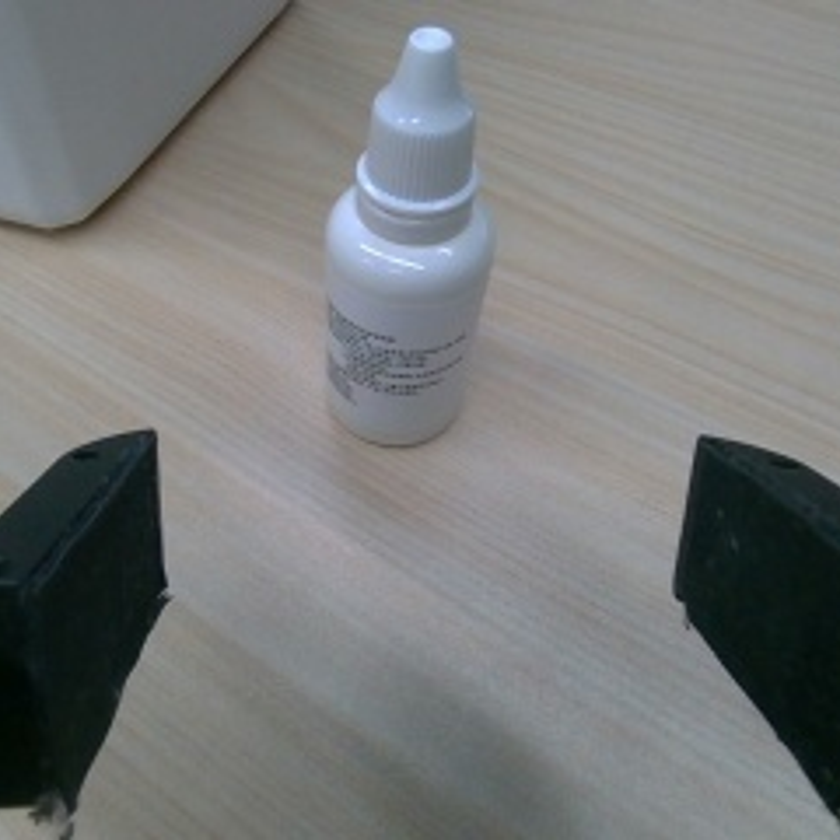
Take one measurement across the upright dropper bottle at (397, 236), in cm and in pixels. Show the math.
Actual size ≈ 2.9 cm
Opposite edges: (327, 236), (491, 236)
Apparent size = 491 - 327 = 164 px
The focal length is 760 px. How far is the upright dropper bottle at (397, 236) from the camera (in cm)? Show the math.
Distance from the camera = focal length × actual size / apparent size = 760 × 2.9 / 164 = 13.4 cm
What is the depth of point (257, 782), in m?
0.131
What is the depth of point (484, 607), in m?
0.150
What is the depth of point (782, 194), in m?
0.228
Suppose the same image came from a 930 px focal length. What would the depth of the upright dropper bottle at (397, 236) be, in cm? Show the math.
Distance from the camera = focal length × actual size / apparent size = 930 × 2.9 / 164 = 16.4 cm
